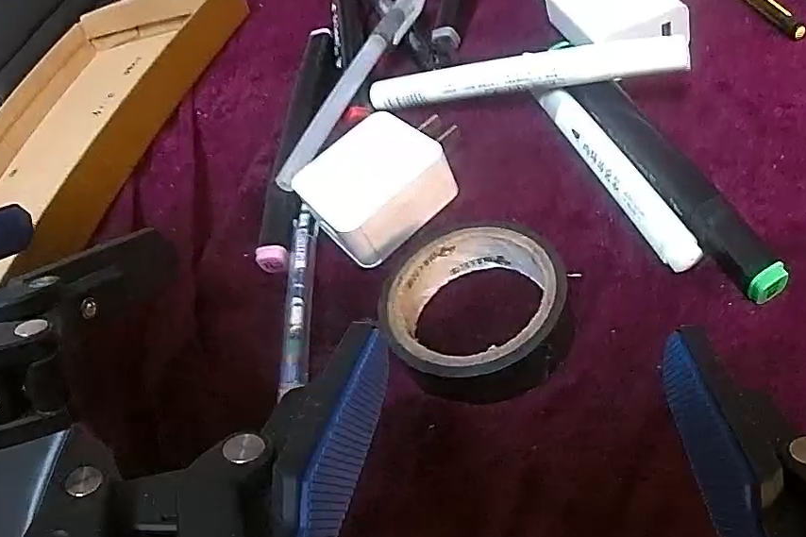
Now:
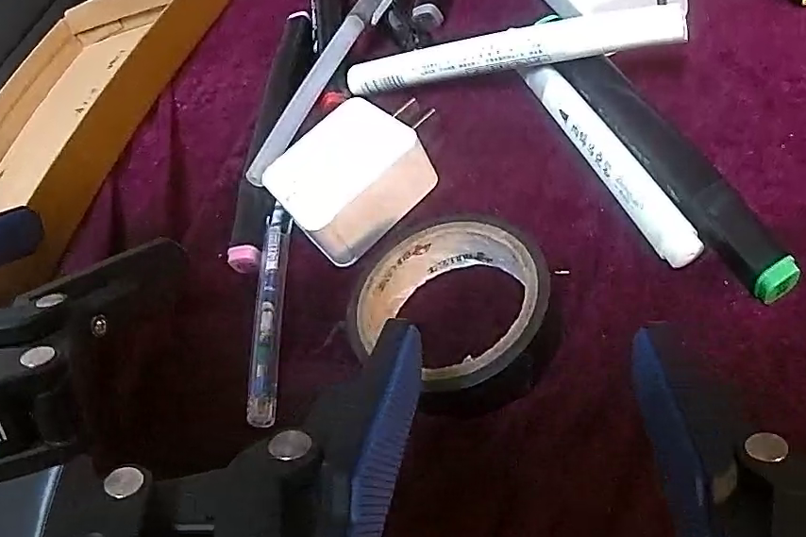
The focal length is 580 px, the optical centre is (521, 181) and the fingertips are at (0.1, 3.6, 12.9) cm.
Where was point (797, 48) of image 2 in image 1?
[790, 78]
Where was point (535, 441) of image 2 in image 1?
[552, 427]
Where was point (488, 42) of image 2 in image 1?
[505, 66]
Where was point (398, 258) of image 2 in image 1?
[425, 259]
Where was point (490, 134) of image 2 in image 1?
[507, 150]
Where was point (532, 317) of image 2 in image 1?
[549, 315]
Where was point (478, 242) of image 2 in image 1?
[498, 245]
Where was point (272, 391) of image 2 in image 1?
[303, 379]
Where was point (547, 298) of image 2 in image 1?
[564, 298]
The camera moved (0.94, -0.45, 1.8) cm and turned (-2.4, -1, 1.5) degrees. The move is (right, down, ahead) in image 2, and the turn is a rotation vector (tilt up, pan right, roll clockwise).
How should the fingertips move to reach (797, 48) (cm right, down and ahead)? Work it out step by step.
Same point in image 1: (790, 78)
Lens distortion: too large to triangulate
Estimated depth: about 20.9 cm
Right of the camera: about 11.0 cm
Down from the camera: about -5.3 cm
Offset = (right, down, depth) - fingertips = (11.0, -5.3, 20.9) - (0.1, 3.6, 12.9) = (10.9, -8.9, 8.0) cm
Between the fingers? no
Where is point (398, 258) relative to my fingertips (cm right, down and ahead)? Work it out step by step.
Same point in image 1: (425, 259)
Lens distortion: small
Without the rotation = (425, 259) rotated by (2.4, 1, -1.5) degrees = (438, 237)
Shift in x = 438 - 398 = 40 px
Pixels from centre = 438 - 521 = -83 px
Depth = (focal length * move right - pixels from centre * move ahead) / shift = (580 * 0.94 - (-83) * 1.8) / 40 = (545.2 - (-149.4)) / 40 = 694.6 / 40 = 17.4 cm
Right of the camera = (x - centre x) * depth / focal length = (398 - 521) * 17.4 / 580 = -3.7 cm
Down from the camera = (y - centre y) * depth / focal length = (258 - 181) * 17.4 / 580 = 2.3 cm
Offset = (right, down, depth) - fingertips = (-3.7, 2.3, 17.4) - (0.1, 3.6, 12.9) = (-3.8, -1.3, 4.5) cm
Between the fingers? no
